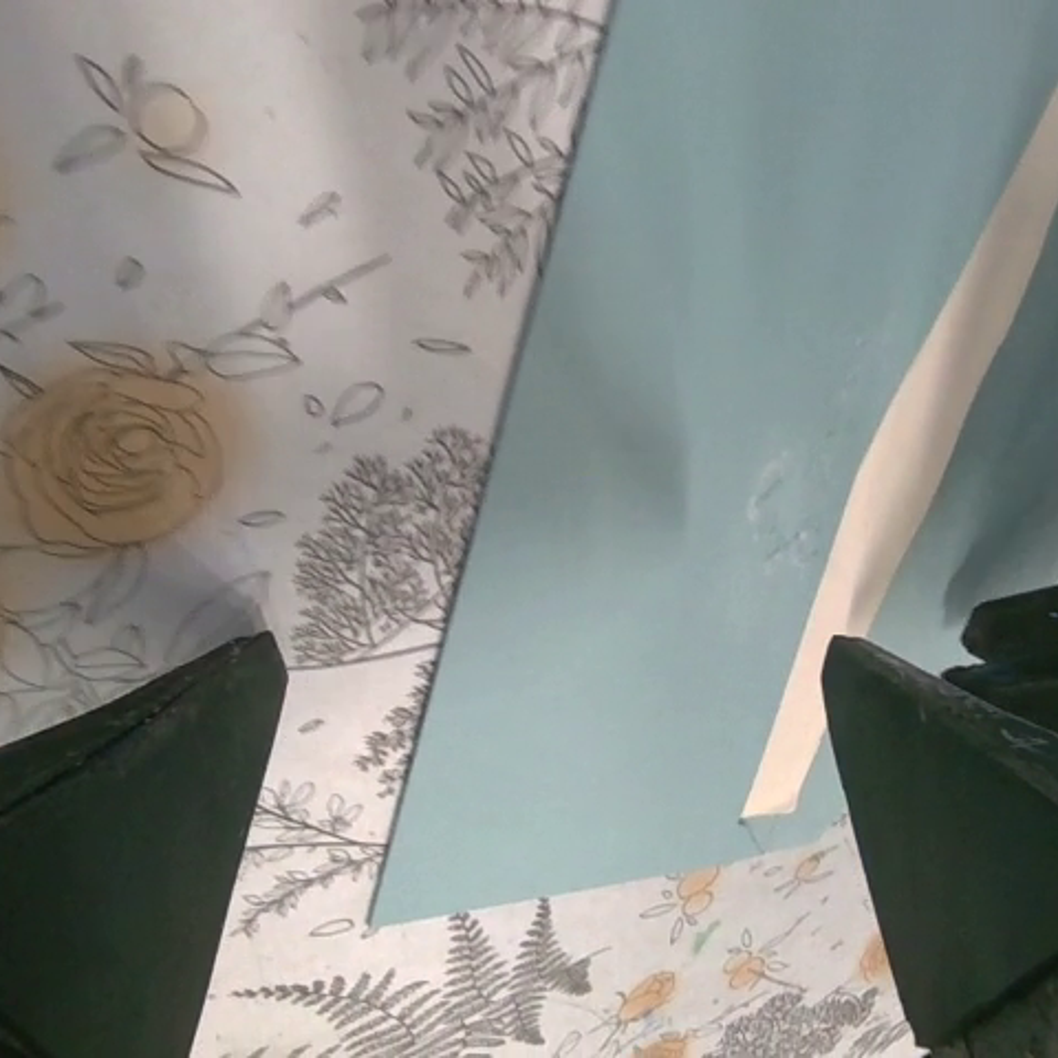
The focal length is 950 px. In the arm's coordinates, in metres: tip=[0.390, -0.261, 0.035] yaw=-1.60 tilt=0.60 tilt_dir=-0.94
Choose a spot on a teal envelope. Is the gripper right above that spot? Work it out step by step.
Teal envelope: pixel (807, 131)
Spot straight below the gripper: (482, 590)
Gap right in the image ≈ 0.059 m
Gap up in the image ≈ 0.073 m
Image right, in the arm's axes = (cos(yaw), sin(yaw)) = (cos(-1.60), sin(-1.60)) = (-0.029, -1.000)
Image up, in the arm's axes = (-sin(yaw), cos(yaw)) = (1.000, -0.029)
Move = gap right × image right + gap up × image up = 0.059 × (-0.029, -1.000) + 0.073 × (1.000, -0.029) = (0.071, -0.061) m
Target = tip + move = (0.390, -0.261) + (0.071, -0.061) = (0.461, -0.322) m
Length of the move = √(0.071² + (-0.061)²) = 0.094 m
Lined up (within 0.02 m)? 0.094 ≥ 0.02, so no
